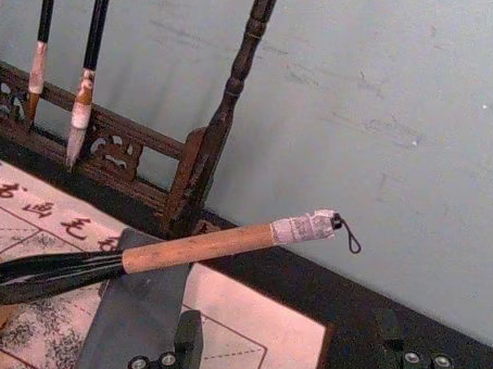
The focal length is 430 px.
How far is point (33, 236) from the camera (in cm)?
33.1
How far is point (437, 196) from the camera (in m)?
0.39
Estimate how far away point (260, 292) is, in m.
0.37
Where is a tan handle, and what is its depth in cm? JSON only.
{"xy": [315, 226], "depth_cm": 21.7}
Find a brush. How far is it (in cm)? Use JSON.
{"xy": [83, 100], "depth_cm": 30.3}
